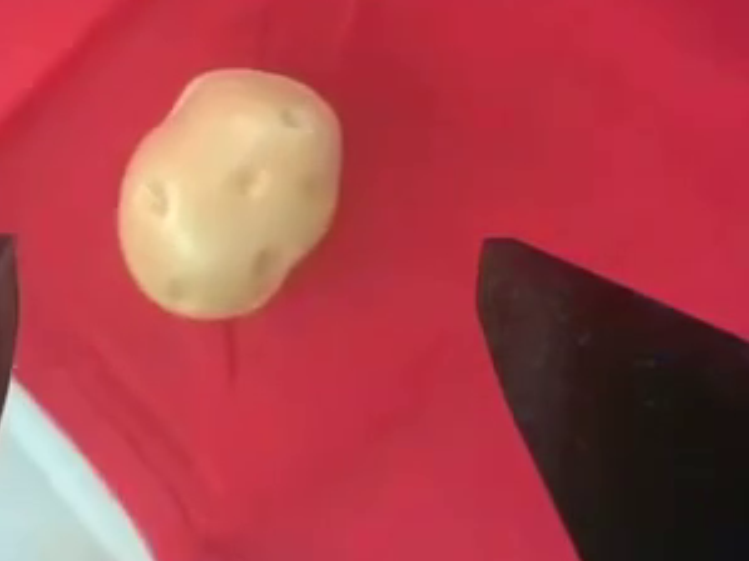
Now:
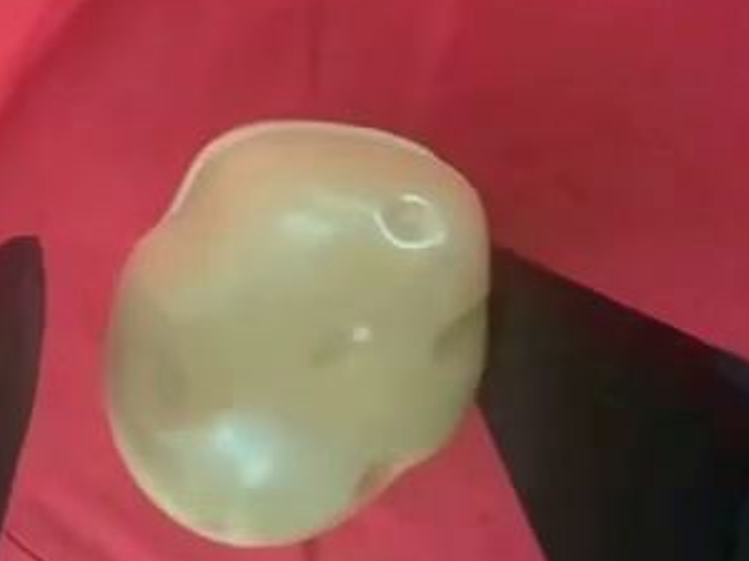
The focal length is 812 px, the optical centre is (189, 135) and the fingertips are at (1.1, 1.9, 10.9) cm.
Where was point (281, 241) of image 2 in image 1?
[222, 127]
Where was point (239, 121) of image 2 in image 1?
[211, 68]
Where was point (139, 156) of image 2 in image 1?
[152, 84]
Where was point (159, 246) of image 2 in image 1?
[158, 134]
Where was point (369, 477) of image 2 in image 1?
[262, 261]
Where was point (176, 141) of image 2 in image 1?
[176, 77]
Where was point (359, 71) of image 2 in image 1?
[288, 48]
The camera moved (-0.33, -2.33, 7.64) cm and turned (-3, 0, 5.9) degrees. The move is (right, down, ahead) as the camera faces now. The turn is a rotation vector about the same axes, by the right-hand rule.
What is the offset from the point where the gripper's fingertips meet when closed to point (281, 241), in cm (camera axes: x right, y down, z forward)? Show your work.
Match in image 1: (222, 127)
Lens distortion: small
Without the rotation = (222, 127) rotated by (3, 0, -5.9) degrees = (219, 81)
Parallax in y = 81 − 241 = -160 px
Pixels from centre = 81 − 135 = -54 px
Depth = (focal length × move down − pixels from centre × move ahead) / parallax = (812 × (-2.33) − (-54) × 7.64) / (-160) = (-1891.96 − (-412.56)) / (-160) = -1479.4 / (-160) = 9.2 cm
Right of the camera = (x − centre x) × depth / focal length = (281 − 189) × 9.2 / 812 = 1.0 cm
Down from the camera = (y − centre y) × depth / focal length = (241 − 135) × 9.2 / 812 = 1.2 cm
From the fingertips = (right, down, depth) − fingertips = (1.0, 1.2, 9.2) − (1.1, 1.9, 10.9) = (-0.1, -0.7, -1.7) cm
If I closed now, would that point be between the fingertips? maybe
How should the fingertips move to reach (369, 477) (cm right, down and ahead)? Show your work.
Match in image 1: (262, 261)
Lens distortion: small
Without the rotation = (262, 261) rotated by (3, 0, -5.9) degrees = (272, 210)
Parallax in y = 210 − 477 = -267 px
Pixels from centre = 210 − 135 = 75 px
Depth = (focal length × move down − pixels from centre × move ahead) / parallax = (812 × (-2.33) − 75 × 7.64) / (-267) = (-1891.96 − 573) / (-267) = -2464.96 / (-267) = 9.2 cm
Right of the camera = (x − centre x) × depth / focal length = (369 − 189) × 9.2 / 812 = 2.0 cm
Down from the camera = (y − centre y) × depth / focal length = (477 − 135) × 9.2 / 812 = 3.9 cm
From the fingertips = (right, down, depth) − fingertips = (2.0, 3.9, 9.2) − (1.1, 1.9, 10.9) = (0.9, 2.0, -1.7) cm
If I closed now, would that point be between the fingertips? maybe
